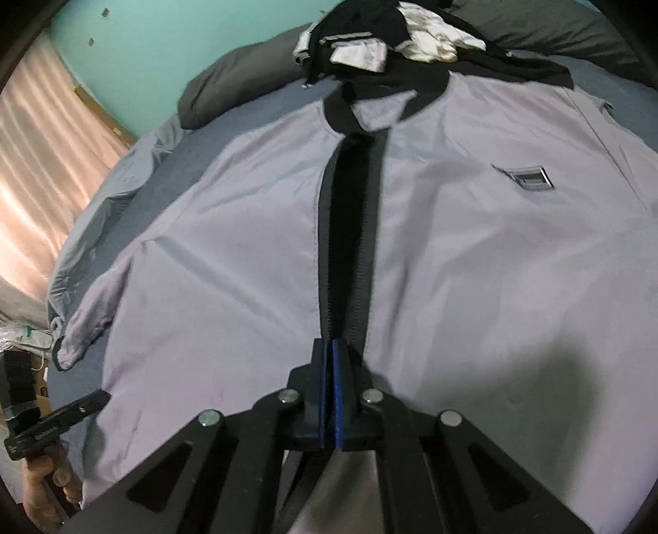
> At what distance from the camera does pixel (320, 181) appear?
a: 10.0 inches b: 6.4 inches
b
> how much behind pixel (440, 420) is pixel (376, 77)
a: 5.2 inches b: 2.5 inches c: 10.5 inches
c
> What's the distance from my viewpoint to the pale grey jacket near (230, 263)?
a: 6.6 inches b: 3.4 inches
a
